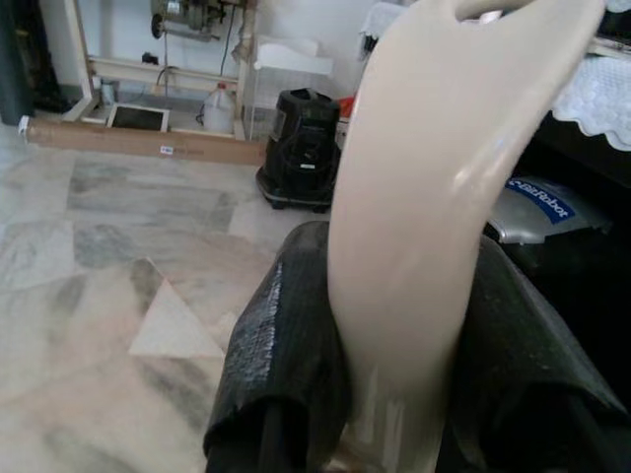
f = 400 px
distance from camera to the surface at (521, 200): 77.8 centimetres
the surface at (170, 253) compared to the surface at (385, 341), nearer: the surface at (385, 341)
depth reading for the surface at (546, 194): 78.1 centimetres
